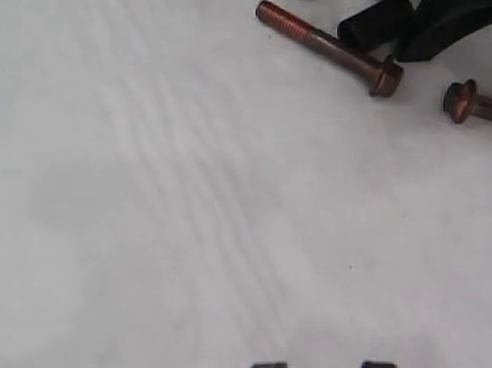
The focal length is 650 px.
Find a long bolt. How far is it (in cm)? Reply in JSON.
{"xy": [382, 76], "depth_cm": 28.8}
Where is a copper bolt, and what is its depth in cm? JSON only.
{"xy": [463, 102], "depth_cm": 29.1}
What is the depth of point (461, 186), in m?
0.288
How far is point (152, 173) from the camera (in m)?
0.263
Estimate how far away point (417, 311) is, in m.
0.262
